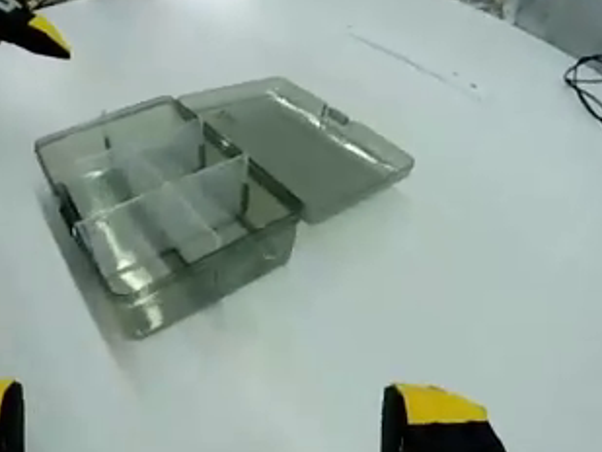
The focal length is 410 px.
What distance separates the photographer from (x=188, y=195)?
9.24 inches

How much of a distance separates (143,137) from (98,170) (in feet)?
0.243

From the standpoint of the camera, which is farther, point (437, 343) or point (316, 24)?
point (316, 24)

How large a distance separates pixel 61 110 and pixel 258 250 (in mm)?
291

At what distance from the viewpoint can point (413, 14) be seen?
75.4 centimetres

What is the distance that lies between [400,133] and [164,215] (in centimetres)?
25.5

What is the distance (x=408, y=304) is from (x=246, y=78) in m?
0.311

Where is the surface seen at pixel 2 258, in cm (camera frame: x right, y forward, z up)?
(-19.7, 22.3, -2.5)

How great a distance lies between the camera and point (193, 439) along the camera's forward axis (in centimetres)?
17.4

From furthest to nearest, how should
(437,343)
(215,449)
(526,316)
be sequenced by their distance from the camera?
1. (526,316)
2. (437,343)
3. (215,449)

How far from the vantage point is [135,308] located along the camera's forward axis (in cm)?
18.1

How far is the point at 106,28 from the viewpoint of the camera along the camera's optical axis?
54.0 centimetres

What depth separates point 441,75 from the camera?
1.721ft

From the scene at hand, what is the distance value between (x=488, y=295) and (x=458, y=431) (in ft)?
0.537

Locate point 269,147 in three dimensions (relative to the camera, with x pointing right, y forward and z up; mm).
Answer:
(-22, 302, 58)

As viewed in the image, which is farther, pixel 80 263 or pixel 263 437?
pixel 80 263

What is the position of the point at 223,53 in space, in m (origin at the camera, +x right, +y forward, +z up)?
(-0.093, 0.487, 0.220)

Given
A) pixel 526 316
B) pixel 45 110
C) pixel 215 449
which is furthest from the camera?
pixel 45 110

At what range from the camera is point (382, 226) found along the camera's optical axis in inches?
11.67

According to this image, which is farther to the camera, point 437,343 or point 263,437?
point 437,343

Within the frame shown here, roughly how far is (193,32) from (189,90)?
0.196m

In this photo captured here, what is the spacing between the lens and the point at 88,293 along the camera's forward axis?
22.0 cm

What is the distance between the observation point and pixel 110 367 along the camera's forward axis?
0.627 feet
